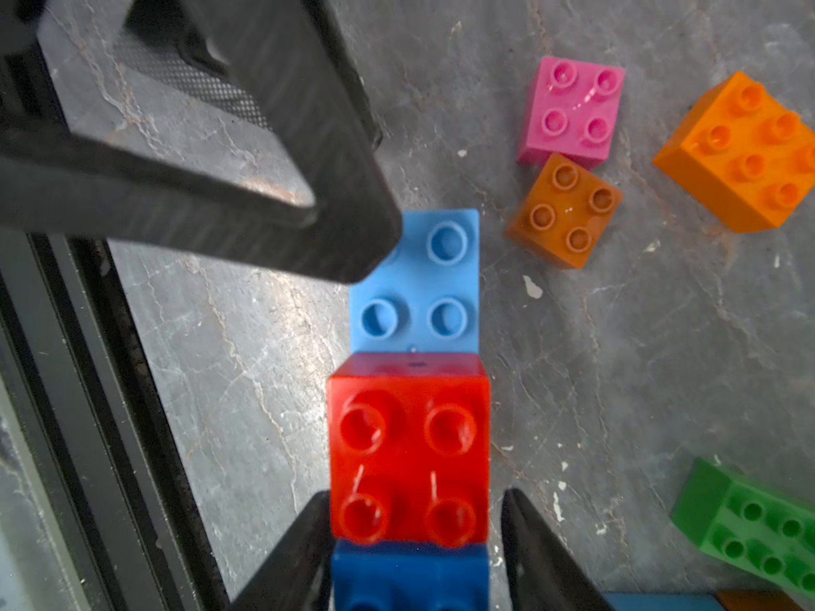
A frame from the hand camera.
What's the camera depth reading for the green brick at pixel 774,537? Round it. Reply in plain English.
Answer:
The green brick at pixel 774,537 appears at a camera distance of 14 centimetres.
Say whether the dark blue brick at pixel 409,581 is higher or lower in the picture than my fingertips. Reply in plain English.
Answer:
In the picture, the dark blue brick at pixel 409,581 appears lower than the fingertips.
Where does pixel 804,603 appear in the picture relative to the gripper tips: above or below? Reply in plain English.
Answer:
Pixel 804,603 appears below the gripper tips in the picture.
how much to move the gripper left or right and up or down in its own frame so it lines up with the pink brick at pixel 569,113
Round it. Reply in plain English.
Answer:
The sideways and vertical offset from the gripper's axis to the pink brick at pixel 569,113 is 6 centimetres right and 9 centimetres up.
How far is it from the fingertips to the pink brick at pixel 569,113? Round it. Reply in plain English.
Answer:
The pink brick at pixel 569,113 sits 14 centimetres from the gripper's fingertips.
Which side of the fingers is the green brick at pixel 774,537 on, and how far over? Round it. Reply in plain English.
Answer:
Measured left/right from the fingertips, the green brick at pixel 774,537 sits 14 centimetres right.
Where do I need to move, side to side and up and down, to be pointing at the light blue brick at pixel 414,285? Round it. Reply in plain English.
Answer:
Lining the jaws up with the light blue brick at pixel 414,285 requires a translation of 0 centimetres left and 5 centimetres up.
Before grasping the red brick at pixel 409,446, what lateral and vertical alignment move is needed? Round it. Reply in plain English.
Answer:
Aiming the tool tip at the red brick at pixel 409,446 without moving forward requires 0 centimetres left and 3 centimetres up.
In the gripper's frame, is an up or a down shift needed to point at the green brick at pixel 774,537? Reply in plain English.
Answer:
In the end effector's frame, pointing straight at the green brick at pixel 774,537 requires the gripper to move down.
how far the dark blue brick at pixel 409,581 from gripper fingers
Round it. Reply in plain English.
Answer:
Measured from the fingertips, the dark blue brick at pixel 409,581 is 2 centimetres away.
